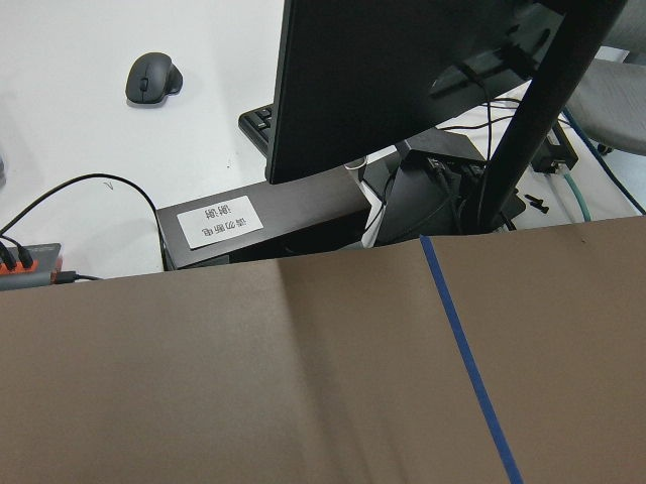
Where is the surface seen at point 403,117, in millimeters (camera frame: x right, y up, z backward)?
(81, 126, -476)

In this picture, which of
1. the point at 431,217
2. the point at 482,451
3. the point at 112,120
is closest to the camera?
the point at 482,451

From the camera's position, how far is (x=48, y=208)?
0.566 meters

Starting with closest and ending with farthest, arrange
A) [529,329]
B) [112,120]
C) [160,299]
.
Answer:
[160,299] < [529,329] < [112,120]

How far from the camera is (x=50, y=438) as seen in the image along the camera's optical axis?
329mm

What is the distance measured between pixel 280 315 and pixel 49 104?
0.515 metres

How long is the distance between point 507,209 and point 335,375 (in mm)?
390

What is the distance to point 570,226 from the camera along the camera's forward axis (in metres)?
0.510

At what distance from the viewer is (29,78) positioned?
2.288 ft

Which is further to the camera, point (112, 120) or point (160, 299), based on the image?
point (112, 120)

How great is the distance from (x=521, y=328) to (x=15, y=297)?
1.442 feet

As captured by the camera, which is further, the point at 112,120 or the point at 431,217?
the point at 112,120

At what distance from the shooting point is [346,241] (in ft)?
1.875

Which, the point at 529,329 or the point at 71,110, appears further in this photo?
the point at 71,110

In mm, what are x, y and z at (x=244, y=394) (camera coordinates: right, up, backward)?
(-62, -120, -363)

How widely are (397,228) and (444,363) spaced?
208 millimetres

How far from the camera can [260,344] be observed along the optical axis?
38.8cm

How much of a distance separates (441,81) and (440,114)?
0.062 meters

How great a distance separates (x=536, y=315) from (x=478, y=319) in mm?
58

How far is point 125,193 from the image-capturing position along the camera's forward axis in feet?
1.949

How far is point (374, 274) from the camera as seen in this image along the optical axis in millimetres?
442

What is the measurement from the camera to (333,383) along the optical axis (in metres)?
0.377

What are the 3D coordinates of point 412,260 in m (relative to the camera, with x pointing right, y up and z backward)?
(0.086, -0.020, -0.456)
